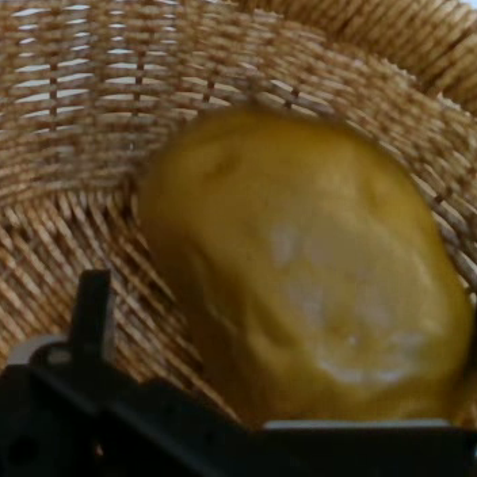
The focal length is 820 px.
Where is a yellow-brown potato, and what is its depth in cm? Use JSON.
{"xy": [296, 243], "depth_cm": 17.7}
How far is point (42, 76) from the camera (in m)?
0.22
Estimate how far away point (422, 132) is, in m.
0.20
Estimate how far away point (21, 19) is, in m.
0.20
